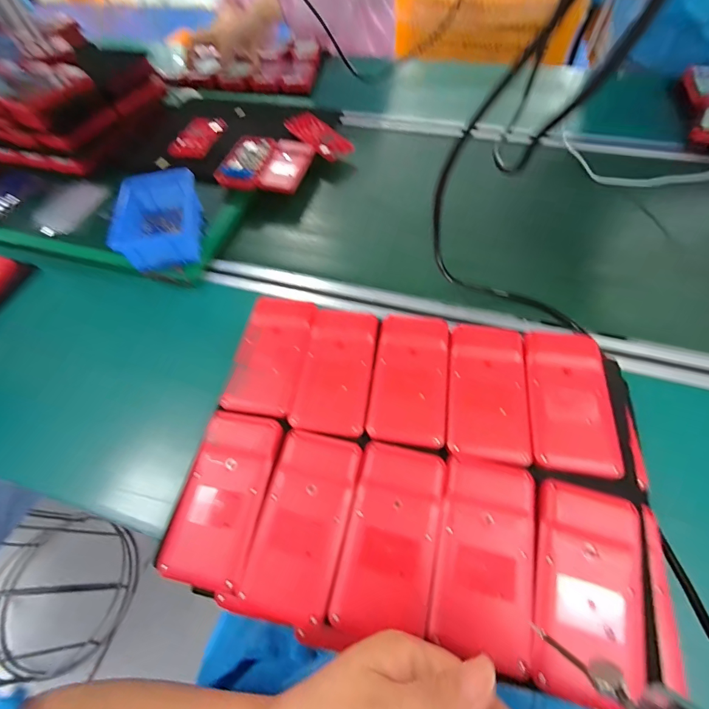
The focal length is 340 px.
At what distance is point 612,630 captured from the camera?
206 millimetres

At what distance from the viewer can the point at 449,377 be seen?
295mm

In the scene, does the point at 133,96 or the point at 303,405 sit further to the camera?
the point at 133,96

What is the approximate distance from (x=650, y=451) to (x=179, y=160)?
1.20 meters

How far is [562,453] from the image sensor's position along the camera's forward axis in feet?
0.84

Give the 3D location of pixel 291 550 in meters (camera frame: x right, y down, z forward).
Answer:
(-0.044, 0.138, 0.240)

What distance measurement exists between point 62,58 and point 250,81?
33.9 cm

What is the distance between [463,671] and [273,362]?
0.786ft

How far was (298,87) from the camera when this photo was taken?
767mm

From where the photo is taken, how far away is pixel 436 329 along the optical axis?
0.32m

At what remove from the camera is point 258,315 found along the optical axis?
334 mm

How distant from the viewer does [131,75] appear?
0.62 m

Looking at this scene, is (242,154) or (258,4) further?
(258,4)

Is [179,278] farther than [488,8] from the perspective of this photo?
No

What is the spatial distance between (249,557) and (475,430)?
0.629 feet

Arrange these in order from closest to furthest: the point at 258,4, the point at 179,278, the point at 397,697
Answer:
1. the point at 397,697
2. the point at 179,278
3. the point at 258,4

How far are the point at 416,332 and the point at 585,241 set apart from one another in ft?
1.99

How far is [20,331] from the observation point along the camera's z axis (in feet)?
1.61

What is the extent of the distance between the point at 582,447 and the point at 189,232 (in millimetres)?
504

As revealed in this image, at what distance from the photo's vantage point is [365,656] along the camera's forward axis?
178 millimetres

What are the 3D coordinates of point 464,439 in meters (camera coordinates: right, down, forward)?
(0.086, 0.067, 0.267)

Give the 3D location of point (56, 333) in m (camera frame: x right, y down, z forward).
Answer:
(-0.471, -0.033, 0.542)

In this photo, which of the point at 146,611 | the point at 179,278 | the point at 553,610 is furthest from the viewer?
the point at 146,611
